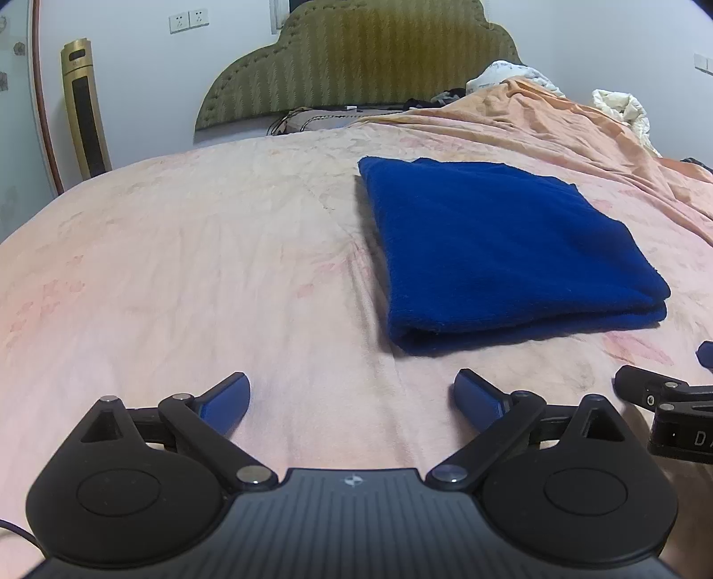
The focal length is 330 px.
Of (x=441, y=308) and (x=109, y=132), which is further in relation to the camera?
(x=109, y=132)

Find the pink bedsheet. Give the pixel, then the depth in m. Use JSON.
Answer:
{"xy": [178, 267], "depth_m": 0.240}

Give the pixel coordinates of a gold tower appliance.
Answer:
[84, 106]

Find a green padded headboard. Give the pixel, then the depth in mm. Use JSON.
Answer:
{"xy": [356, 62], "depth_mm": 1234}

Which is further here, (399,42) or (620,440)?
(399,42)

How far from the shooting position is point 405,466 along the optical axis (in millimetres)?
116

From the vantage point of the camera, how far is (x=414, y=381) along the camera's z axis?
150 mm

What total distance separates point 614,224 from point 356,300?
8.32 inches

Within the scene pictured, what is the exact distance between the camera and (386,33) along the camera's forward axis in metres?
1.19

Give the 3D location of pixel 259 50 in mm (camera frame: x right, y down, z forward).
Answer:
(-398, -1037, 1065)

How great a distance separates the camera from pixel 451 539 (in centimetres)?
4.3

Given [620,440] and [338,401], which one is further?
[338,401]

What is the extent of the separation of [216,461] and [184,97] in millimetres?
1506

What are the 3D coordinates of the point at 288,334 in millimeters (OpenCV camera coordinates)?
(-36, 19, 179)

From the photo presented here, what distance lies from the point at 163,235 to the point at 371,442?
27.9 cm

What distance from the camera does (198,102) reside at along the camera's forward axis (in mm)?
1116

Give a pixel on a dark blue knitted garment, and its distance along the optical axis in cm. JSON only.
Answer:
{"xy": [498, 254], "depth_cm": 18.8}

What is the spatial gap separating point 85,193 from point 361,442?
2.279ft

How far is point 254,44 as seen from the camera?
1.06m

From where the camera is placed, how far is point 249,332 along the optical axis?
0.18 metres

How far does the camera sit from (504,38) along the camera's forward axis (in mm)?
1359
